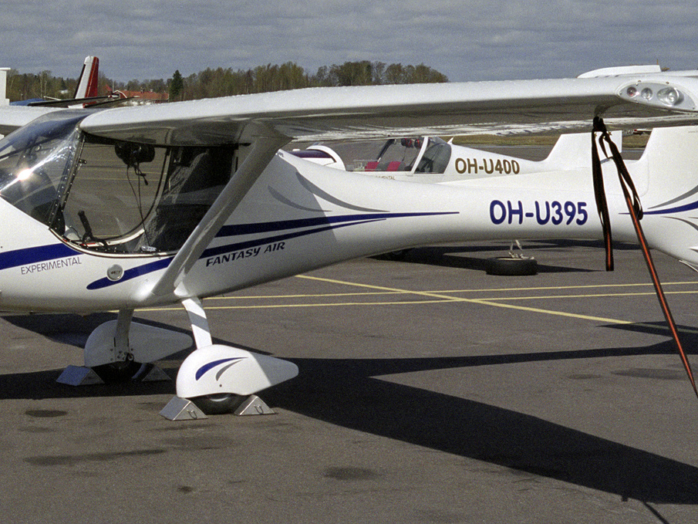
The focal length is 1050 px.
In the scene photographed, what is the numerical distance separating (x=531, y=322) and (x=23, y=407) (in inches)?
241

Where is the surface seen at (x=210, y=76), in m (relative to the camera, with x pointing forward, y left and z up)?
(57.15, 7.62, 10.16)

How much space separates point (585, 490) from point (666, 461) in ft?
2.85

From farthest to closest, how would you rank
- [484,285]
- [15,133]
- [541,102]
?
[484,285]
[15,133]
[541,102]

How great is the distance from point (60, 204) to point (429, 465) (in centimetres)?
329

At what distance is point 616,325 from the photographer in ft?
38.7

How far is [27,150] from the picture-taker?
7.68 meters

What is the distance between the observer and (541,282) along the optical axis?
15440 mm

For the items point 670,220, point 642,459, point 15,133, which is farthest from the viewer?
point 670,220

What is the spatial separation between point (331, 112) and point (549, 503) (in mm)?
2592

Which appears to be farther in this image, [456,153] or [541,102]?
[456,153]

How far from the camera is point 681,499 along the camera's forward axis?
5.96m

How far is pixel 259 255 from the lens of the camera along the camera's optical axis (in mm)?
8432

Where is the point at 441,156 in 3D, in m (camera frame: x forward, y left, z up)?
(18.82, -1.65, 1.89)

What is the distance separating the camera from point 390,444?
7051 millimetres

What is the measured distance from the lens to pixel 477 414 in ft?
25.8

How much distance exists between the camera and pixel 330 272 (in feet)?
55.6

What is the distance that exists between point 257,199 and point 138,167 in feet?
3.30

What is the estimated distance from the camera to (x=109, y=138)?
25.5ft

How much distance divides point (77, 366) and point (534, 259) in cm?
950

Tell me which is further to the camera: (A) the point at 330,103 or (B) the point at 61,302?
(B) the point at 61,302

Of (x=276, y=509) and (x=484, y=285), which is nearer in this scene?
(x=276, y=509)

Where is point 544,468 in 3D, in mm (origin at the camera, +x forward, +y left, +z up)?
(6539, -1196, -1263)
